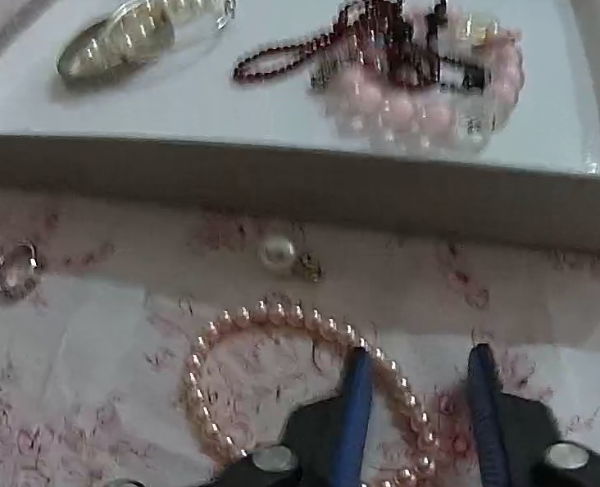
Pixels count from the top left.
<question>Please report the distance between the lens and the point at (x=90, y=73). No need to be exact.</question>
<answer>It's 23cm away.</answer>
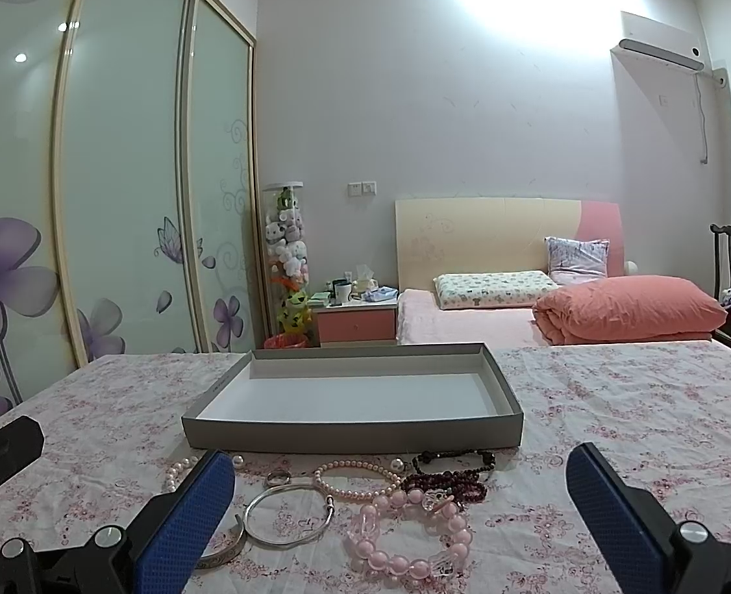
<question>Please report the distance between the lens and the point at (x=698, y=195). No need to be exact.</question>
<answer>It's 215cm away.</answer>
